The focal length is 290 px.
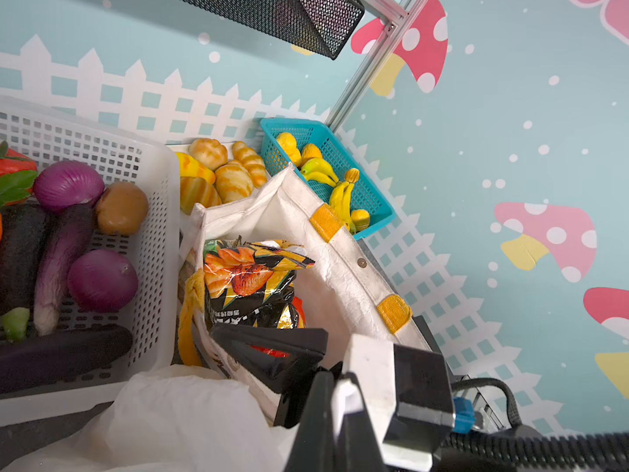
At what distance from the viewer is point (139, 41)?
473 millimetres

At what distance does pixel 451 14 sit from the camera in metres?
0.62

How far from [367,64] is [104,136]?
0.62 m

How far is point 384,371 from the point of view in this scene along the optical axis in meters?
0.12

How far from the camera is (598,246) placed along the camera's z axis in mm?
510

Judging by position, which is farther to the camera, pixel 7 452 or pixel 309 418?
pixel 7 452

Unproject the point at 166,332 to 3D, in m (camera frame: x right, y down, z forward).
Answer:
(-0.161, 0.098, 0.340)

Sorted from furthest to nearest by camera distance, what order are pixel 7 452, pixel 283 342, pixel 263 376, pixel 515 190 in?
1. pixel 515 190
2. pixel 7 452
3. pixel 263 376
4. pixel 283 342

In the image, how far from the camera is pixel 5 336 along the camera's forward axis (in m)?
0.35

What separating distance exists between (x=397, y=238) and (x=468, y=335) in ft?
0.92

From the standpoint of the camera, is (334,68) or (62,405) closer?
(62,405)

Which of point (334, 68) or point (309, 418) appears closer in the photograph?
point (309, 418)

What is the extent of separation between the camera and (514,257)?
60.9cm

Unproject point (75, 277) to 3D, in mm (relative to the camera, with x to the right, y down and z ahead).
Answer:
(-277, 44, 366)

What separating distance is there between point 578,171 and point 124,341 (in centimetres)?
76.9

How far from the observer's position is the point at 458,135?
65.1cm

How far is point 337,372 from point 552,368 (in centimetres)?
64.2

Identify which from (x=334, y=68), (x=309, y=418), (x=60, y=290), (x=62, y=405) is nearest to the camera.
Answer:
(x=309, y=418)

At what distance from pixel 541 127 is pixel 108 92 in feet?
2.61

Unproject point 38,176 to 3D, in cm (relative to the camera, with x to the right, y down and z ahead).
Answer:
(-35.5, -7.3, 40.4)

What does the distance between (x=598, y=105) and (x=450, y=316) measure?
0.51m

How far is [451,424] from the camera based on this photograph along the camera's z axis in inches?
4.47

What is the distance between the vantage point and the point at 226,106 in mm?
655
